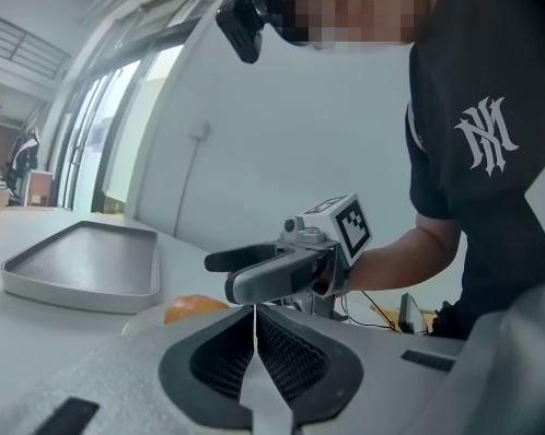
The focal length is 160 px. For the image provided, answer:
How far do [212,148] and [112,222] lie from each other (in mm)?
471

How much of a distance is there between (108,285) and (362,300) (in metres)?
0.70

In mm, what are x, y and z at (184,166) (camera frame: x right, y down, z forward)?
(-326, -196, 552)

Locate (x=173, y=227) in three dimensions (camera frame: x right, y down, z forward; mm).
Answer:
(-379, 39, 564)

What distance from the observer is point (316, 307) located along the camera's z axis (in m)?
0.19

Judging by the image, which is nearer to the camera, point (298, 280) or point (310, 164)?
point (298, 280)

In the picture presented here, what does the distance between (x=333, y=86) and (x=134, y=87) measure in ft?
3.60

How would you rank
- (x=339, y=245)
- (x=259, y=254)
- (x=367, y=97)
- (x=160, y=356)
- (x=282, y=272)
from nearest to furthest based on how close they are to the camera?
(x=160, y=356) → (x=282, y=272) → (x=339, y=245) → (x=259, y=254) → (x=367, y=97)

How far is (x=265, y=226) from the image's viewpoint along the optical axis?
1.808 feet

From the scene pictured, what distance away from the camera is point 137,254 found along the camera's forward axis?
315mm

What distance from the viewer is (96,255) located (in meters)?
0.24

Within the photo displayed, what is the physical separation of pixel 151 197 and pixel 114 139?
57.8 centimetres

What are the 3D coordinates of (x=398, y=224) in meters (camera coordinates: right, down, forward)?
(0.452, 0.022, 0.530)

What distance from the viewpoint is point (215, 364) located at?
0.06 metres

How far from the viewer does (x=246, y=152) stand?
543mm

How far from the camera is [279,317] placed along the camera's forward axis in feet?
0.29

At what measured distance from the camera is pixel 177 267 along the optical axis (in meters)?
0.36

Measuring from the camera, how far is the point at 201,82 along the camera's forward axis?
0.52 m

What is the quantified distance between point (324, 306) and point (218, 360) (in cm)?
17.1

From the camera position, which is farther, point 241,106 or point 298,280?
point 241,106

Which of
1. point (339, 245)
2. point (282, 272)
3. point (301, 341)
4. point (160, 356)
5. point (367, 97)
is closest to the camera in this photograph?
point (160, 356)

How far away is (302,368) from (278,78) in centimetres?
74.7
